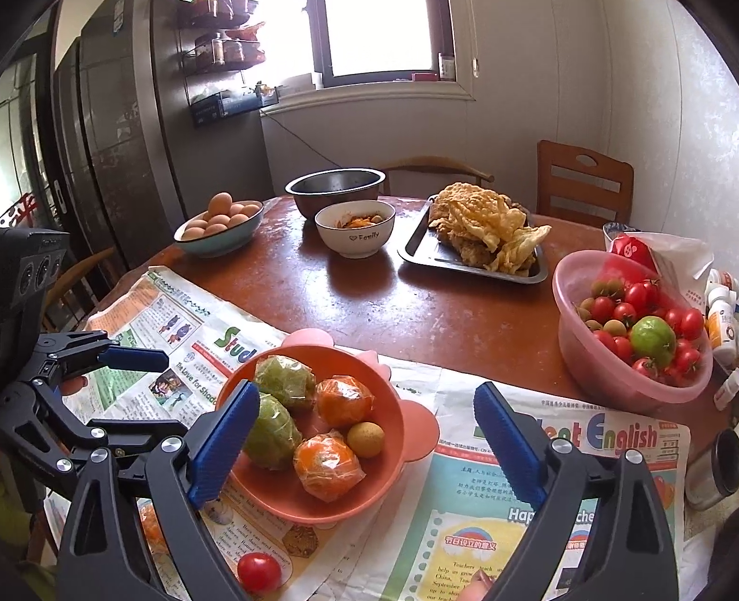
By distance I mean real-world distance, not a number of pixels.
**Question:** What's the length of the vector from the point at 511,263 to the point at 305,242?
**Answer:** 321 millimetres.

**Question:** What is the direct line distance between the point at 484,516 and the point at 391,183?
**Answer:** 1211 millimetres.

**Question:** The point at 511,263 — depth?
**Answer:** 331 millimetres.

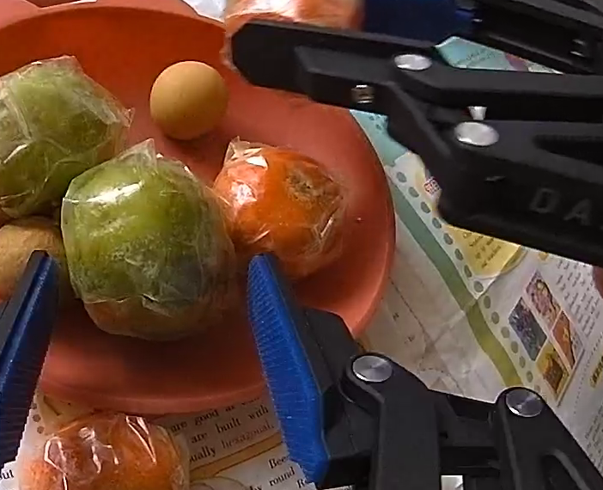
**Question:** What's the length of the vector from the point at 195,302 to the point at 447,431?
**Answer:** 62 millimetres.

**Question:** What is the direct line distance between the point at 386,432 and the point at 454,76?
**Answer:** 70 millimetres.

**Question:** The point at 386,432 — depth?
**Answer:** 76 millimetres.

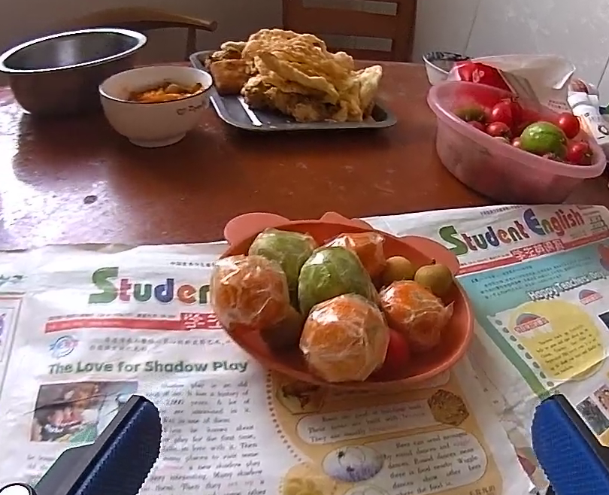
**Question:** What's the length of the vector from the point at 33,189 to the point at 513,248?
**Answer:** 428 millimetres.

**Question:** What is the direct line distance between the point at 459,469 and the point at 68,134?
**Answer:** 473 millimetres.

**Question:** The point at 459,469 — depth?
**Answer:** 212 millimetres.

